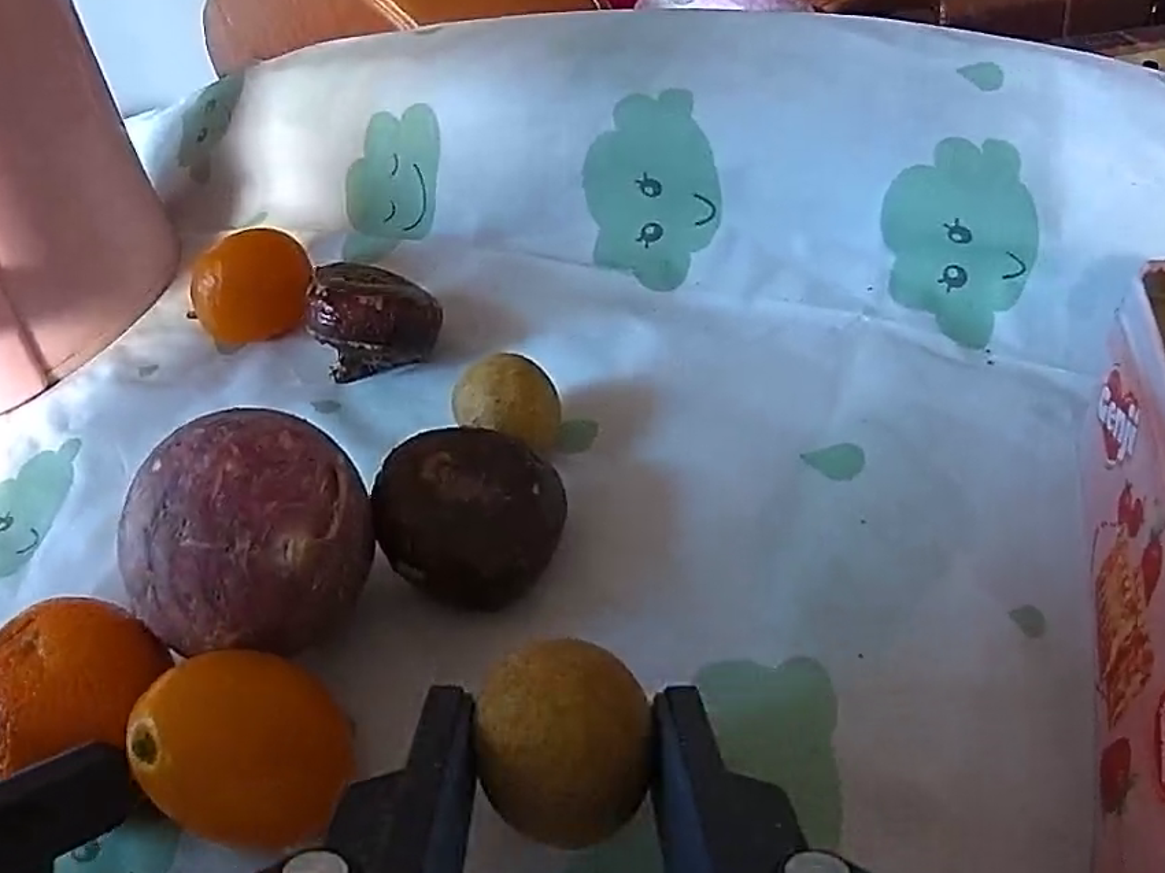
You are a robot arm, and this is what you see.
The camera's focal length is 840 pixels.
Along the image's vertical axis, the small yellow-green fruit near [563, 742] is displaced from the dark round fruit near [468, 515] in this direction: down.
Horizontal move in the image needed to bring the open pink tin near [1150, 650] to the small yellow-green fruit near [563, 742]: left.
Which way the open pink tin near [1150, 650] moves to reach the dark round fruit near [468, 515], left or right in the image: left.
